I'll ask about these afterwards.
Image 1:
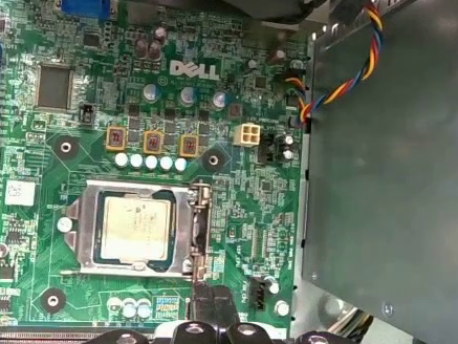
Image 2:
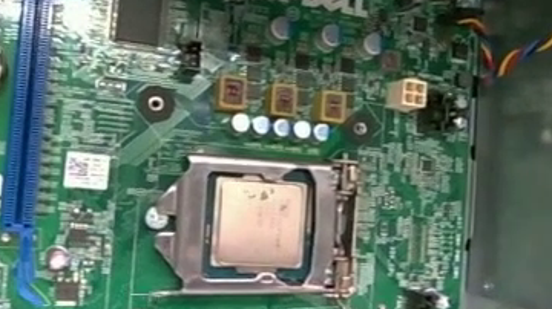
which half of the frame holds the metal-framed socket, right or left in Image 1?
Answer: Left.
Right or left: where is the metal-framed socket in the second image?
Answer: Left.
